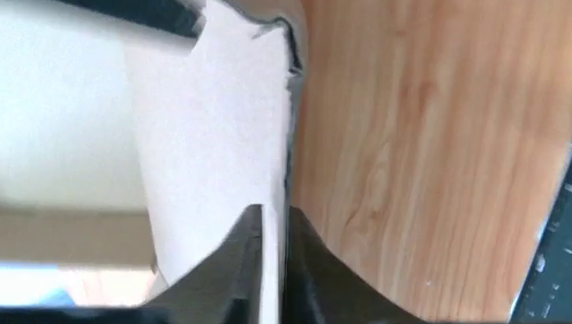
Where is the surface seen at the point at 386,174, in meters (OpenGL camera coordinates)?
(0.047, -0.006, -0.236)

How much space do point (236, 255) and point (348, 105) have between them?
0.148m

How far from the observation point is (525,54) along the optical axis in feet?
0.556

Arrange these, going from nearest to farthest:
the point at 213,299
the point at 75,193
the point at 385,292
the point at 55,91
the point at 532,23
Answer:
the point at 213,299, the point at 532,23, the point at 385,292, the point at 55,91, the point at 75,193

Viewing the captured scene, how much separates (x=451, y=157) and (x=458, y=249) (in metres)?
0.043

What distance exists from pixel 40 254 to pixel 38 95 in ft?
0.381

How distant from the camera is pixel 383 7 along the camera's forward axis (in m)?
0.203

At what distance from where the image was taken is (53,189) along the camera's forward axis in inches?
13.78

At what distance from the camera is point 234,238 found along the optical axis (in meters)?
0.113

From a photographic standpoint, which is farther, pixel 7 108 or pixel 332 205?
pixel 7 108

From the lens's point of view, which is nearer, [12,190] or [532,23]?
[532,23]

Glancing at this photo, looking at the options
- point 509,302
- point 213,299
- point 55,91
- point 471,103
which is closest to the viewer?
point 213,299

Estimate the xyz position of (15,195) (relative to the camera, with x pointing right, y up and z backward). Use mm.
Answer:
(-195, -24, -354)

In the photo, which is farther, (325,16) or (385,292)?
(385,292)

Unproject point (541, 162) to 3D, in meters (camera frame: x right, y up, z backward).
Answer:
(0.091, 0.000, -0.179)

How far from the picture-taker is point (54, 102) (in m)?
0.303

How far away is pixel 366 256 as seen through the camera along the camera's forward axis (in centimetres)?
26.7

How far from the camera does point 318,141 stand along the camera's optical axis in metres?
0.261

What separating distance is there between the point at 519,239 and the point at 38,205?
0.317m

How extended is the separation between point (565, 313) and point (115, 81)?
9.91 inches

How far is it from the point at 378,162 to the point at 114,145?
0.581 ft

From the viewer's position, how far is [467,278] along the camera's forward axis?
0.222 metres

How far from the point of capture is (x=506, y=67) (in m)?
0.176
